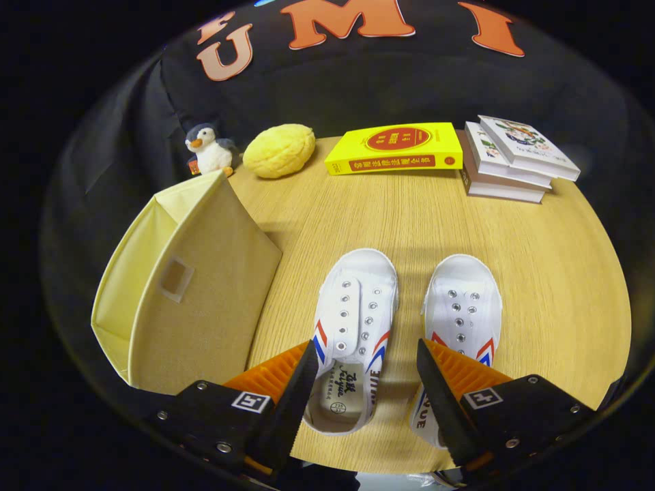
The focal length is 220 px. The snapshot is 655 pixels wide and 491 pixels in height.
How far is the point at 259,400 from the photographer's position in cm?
6.6

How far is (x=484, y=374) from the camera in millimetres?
73

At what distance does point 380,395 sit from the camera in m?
0.17

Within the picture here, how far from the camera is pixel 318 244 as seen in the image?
34.0 centimetres

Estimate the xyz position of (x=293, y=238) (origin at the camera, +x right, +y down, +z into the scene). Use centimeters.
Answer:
(-5.5, -1.4, 36.3)

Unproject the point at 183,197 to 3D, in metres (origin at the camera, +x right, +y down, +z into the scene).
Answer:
(-0.206, -0.078, 0.263)

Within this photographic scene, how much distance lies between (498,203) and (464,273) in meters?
0.22

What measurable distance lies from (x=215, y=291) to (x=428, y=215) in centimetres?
31.5

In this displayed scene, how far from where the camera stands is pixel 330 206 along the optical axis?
0.39m

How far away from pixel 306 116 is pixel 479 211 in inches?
25.92

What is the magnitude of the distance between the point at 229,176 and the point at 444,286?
67.2 centimetres

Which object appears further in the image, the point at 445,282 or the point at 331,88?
the point at 331,88

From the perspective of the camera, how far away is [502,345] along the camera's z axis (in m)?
0.17

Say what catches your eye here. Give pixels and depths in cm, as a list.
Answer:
- yellow book (395, 147): 37.9 cm
- table (549, 272): 19.3 cm
- box (193, 294): 18.2 cm
- yellow plush (280, 150): 43.1 cm
- penguin toy (210, 150): 54.0 cm

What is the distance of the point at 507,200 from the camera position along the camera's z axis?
0.970 ft

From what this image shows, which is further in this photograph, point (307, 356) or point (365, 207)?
point (365, 207)

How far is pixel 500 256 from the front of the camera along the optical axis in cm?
23.9

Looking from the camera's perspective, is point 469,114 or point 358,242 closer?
point 358,242
